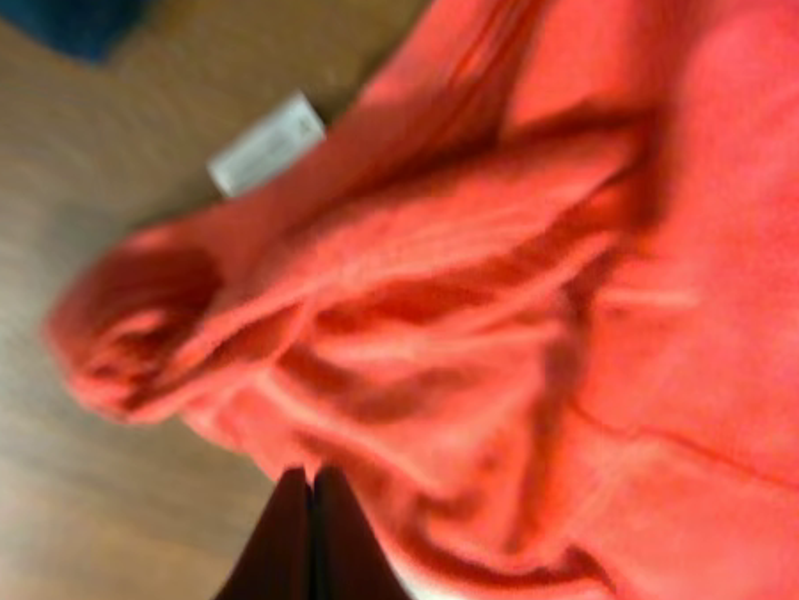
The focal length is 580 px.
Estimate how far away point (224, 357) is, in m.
0.159
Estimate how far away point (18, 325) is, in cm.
18.7
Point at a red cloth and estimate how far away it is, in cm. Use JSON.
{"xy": [533, 309], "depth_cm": 16.4}
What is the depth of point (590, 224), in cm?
15.3
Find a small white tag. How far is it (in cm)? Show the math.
Position in the image: (288, 132)
Endpoints: (218, 187), (315, 112)
Size in pixels = √((315 - 218)² + (187 - 112)²) = 123 px
Physical size ≈ 3.4 cm
Depth = focal length × physical size / size in pixels = 580 × 3.4 / 123 = 16.0 cm
